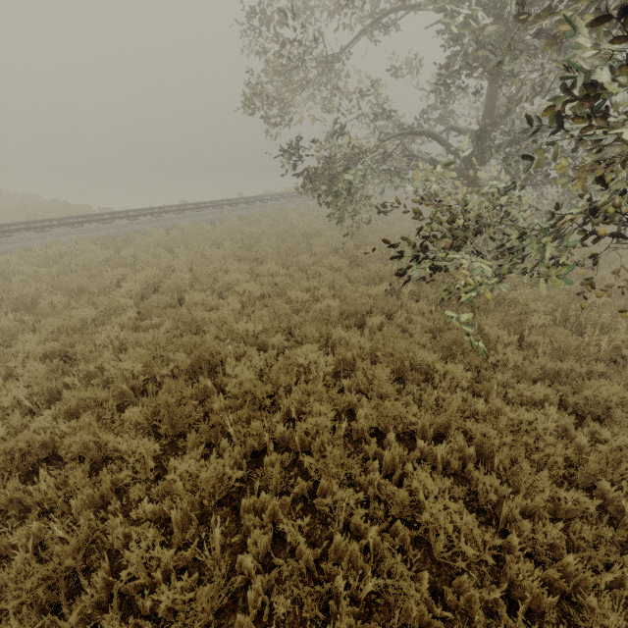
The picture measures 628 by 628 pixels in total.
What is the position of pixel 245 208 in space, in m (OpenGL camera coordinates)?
(-4.29, 6.63, -19.75)

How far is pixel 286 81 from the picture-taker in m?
9.99

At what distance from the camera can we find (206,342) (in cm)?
598

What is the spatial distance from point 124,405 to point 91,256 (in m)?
7.55

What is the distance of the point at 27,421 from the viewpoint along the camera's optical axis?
14.7 ft

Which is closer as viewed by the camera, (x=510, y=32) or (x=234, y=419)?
(x=234, y=419)

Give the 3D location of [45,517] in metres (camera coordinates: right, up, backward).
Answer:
(-3.01, -2.28, -3.52)

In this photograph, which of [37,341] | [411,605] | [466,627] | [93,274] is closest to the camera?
[411,605]

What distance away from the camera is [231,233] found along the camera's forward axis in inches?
543

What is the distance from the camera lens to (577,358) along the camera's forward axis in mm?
5777

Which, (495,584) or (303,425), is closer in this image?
(495,584)

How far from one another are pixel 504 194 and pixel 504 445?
16.5ft

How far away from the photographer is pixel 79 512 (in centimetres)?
350

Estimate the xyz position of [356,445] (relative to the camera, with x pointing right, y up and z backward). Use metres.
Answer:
(0.61, -1.88, -4.48)

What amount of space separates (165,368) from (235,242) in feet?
28.1

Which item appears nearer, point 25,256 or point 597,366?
point 597,366

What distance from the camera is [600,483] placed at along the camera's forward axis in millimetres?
3738

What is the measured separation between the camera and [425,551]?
10.8 ft

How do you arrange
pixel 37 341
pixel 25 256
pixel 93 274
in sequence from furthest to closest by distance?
1. pixel 25 256
2. pixel 93 274
3. pixel 37 341

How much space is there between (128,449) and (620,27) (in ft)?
23.6

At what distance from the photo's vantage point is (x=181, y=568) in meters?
3.14

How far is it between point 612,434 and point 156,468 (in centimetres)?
630
